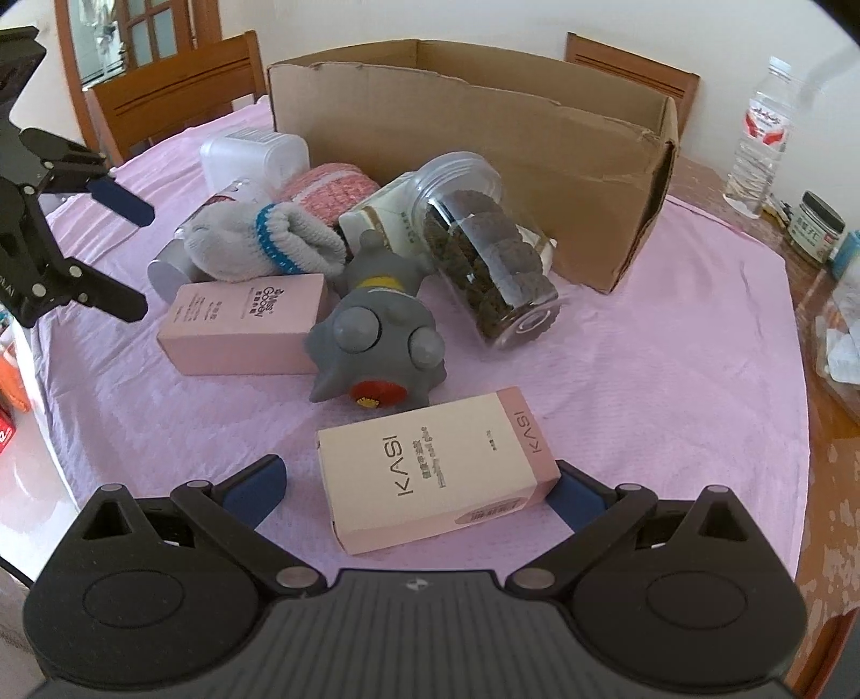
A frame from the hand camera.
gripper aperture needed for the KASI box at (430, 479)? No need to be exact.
4 cm
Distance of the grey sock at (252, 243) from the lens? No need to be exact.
16 cm
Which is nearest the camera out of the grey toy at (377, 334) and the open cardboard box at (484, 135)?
The grey toy
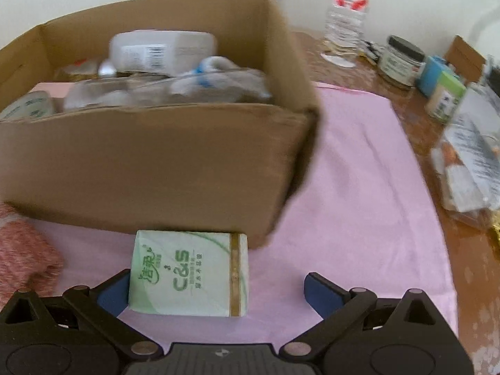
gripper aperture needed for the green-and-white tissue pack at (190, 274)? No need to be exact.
6 cm
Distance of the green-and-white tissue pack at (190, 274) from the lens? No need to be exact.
12 cm
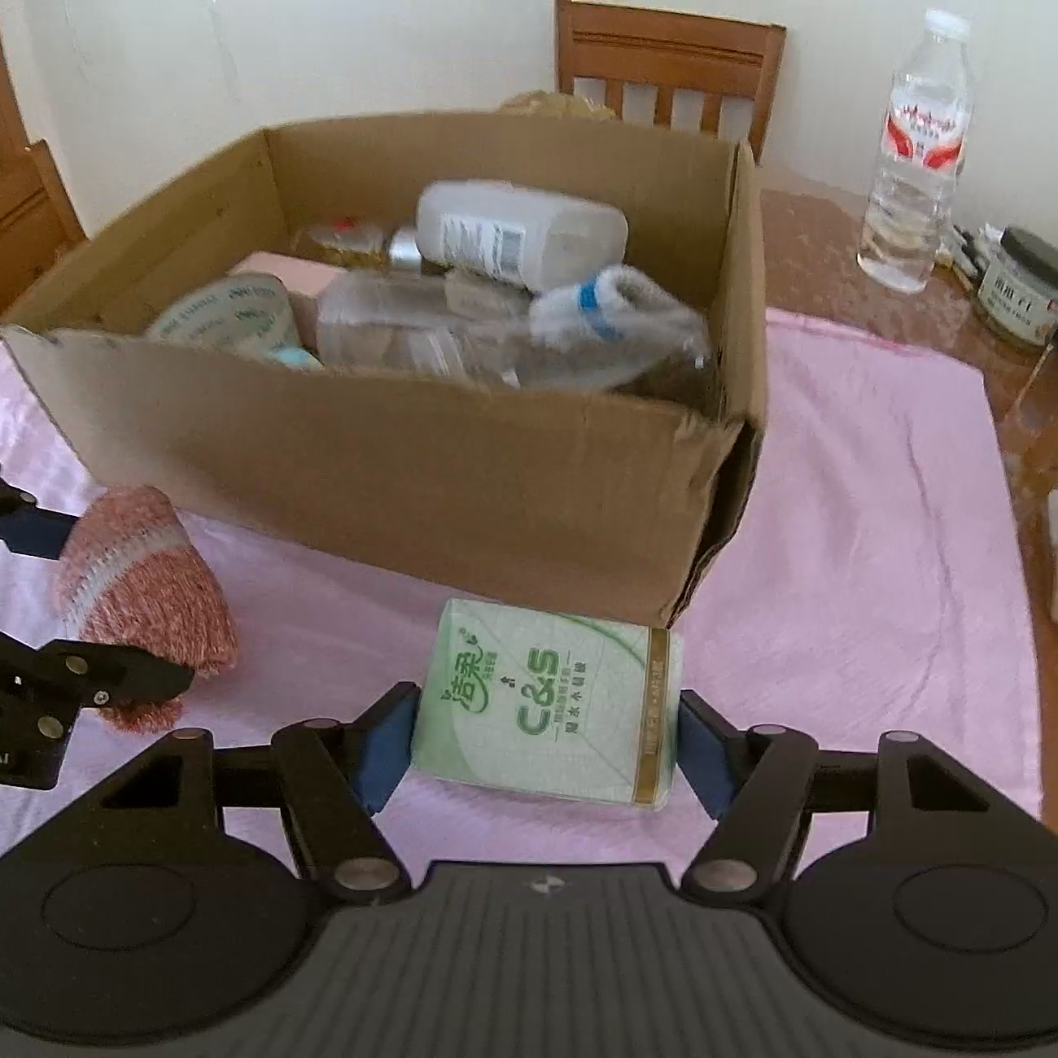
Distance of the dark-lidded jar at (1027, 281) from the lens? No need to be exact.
29 cm
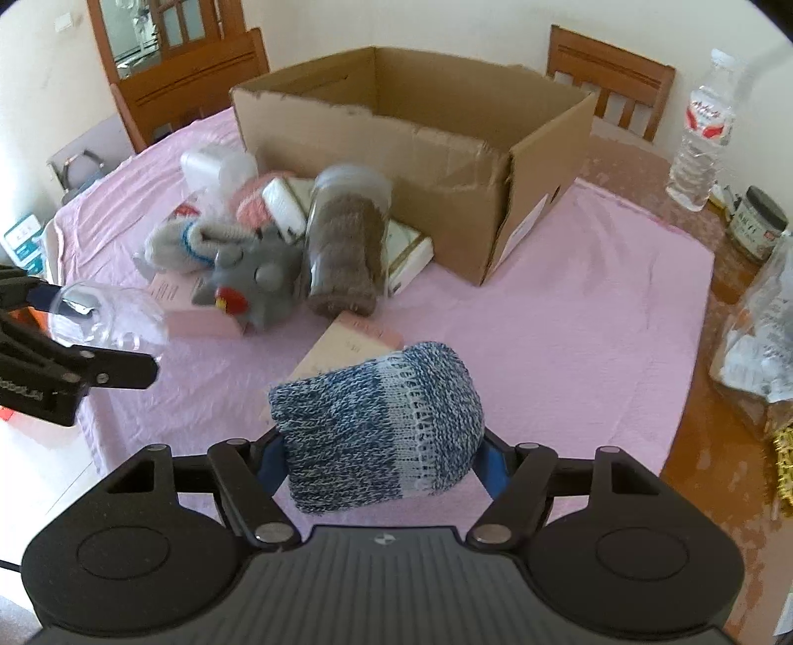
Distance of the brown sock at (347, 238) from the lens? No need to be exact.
21 cm
